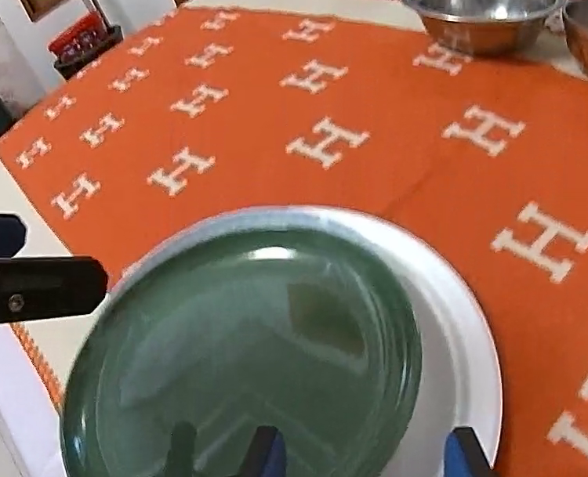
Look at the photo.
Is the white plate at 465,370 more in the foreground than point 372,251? yes
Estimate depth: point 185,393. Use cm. 21.7 centimetres
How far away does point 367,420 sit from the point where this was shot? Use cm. 17.9 centimetres
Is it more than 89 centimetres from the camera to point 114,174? no
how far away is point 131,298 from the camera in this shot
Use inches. 10.0 inches
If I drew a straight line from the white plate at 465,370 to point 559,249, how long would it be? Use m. 0.101 metres
